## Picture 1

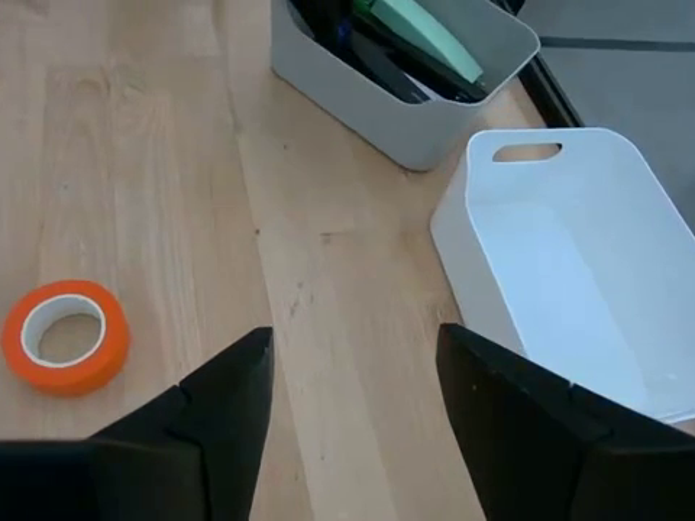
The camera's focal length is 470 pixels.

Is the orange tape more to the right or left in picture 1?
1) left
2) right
1

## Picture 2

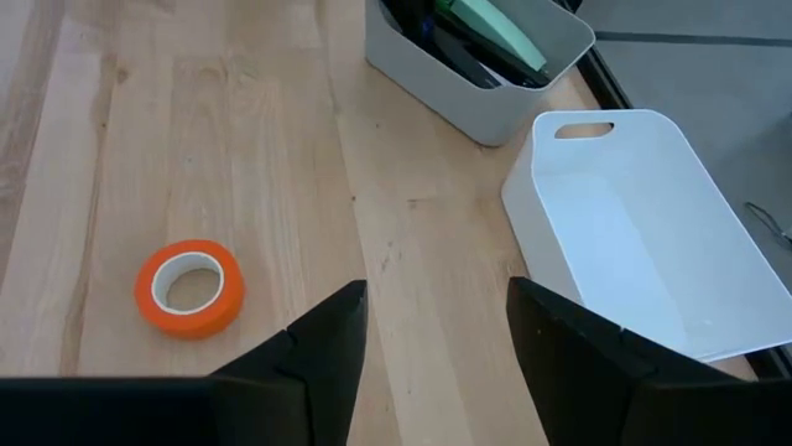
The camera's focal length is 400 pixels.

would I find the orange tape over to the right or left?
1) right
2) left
2

